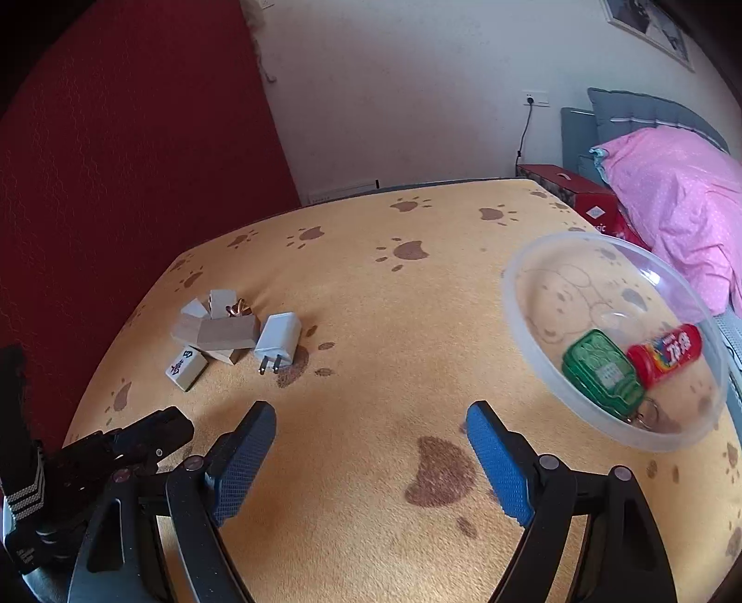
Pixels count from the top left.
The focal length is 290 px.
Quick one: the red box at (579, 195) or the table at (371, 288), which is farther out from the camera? the red box
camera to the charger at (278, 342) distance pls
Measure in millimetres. about 215 mm
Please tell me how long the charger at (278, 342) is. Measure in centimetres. about 5 cm
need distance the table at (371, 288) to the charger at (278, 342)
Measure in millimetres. about 106 mm
